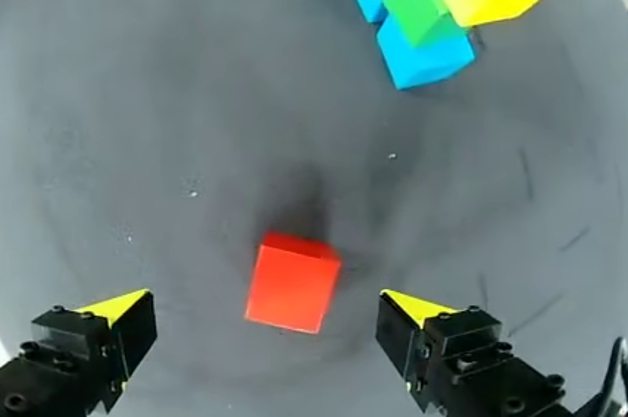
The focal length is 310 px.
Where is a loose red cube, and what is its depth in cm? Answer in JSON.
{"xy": [293, 282], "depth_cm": 10.7}
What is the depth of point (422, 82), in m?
0.128
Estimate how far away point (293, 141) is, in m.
0.136
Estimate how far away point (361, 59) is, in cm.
13.4
